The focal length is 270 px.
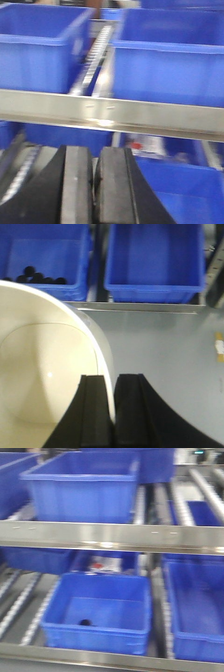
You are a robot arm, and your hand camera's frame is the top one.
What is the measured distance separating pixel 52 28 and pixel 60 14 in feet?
0.239

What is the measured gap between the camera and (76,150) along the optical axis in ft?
0.364

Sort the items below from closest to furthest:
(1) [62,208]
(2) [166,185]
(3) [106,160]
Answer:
1. (1) [62,208]
2. (3) [106,160]
3. (2) [166,185]

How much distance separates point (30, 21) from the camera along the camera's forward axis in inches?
45.53

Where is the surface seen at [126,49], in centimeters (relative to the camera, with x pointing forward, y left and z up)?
(69.6, -3.8, 16.2)

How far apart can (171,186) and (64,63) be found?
0.741m

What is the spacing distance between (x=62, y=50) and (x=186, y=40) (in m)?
0.543

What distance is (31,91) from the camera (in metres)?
0.702

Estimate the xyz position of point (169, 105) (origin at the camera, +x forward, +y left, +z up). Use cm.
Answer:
(71.3, -14.5, 1.9)

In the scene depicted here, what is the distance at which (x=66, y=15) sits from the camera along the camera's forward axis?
3.687 ft

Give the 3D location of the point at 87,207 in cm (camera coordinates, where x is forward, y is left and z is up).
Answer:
(8.4, 0.7, -2.9)

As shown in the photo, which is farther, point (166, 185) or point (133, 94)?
point (166, 185)

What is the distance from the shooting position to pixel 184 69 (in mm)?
669

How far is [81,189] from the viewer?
89 millimetres

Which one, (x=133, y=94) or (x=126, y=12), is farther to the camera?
(x=126, y=12)

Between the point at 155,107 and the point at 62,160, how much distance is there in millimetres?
637

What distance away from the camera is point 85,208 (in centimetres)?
8.3

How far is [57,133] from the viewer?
1228 mm

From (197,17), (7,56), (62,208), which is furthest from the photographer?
(197,17)

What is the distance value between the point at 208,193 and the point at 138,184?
1.081 m

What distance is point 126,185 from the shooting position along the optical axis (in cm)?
9.3

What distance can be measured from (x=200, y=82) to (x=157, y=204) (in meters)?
0.646
